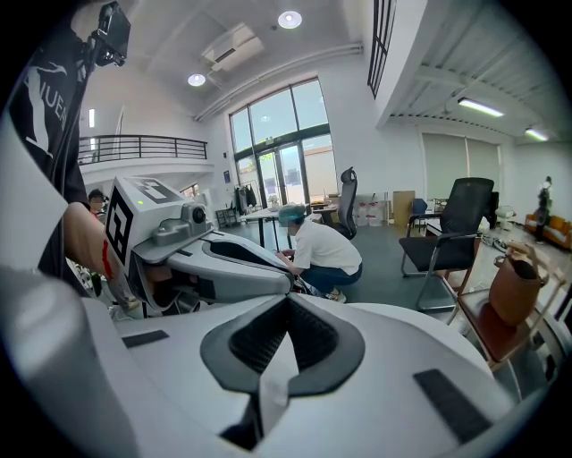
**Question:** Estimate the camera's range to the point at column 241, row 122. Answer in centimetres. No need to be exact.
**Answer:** Looks like 420 cm.

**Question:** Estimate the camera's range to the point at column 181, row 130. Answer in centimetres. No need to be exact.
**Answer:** Looks like 378 cm.

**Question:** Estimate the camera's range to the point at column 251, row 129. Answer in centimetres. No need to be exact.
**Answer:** Looks like 413 cm.

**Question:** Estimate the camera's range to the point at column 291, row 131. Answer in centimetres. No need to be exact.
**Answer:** Looks like 370 cm.

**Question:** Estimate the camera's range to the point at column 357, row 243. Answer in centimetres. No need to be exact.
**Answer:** Looks like 214 cm.

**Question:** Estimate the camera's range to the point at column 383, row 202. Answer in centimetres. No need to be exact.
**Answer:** Looks like 276 cm.

